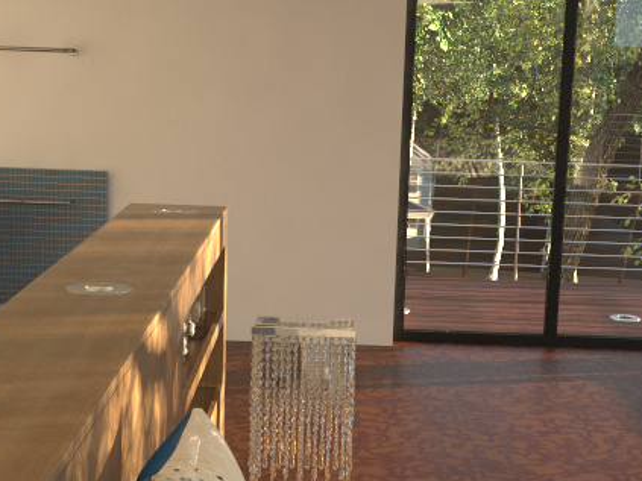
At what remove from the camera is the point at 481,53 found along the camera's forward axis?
6.58 metres

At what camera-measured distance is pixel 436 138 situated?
21.8ft

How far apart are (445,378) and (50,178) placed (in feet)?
7.07

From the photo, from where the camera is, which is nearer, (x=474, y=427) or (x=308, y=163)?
(x=474, y=427)

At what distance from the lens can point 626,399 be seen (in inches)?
229

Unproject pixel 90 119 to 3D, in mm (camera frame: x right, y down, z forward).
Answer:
(-1116, -586, 6552)

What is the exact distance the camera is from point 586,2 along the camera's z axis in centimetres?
654

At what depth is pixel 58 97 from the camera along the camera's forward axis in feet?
21.5

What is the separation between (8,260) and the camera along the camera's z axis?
664 cm

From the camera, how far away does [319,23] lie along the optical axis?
6464 mm

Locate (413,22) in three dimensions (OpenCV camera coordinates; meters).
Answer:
(0.45, -1.06, 6.56)

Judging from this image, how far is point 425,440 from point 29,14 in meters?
2.91

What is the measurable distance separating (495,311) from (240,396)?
1678 millimetres

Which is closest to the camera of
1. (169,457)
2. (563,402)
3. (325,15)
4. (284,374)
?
(169,457)

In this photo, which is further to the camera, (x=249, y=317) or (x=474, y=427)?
(x=249, y=317)

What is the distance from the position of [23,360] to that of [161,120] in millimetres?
4414

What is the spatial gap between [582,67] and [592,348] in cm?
141

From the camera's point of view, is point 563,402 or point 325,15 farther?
point 325,15

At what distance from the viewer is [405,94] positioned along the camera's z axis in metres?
6.61

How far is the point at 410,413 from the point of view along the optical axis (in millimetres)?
5489

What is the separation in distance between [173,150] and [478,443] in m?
2.32

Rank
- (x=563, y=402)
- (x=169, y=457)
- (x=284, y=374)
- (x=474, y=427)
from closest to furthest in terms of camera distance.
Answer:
(x=169, y=457), (x=284, y=374), (x=474, y=427), (x=563, y=402)

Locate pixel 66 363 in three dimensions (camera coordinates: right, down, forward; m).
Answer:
(-0.42, 0.20, 2.20)
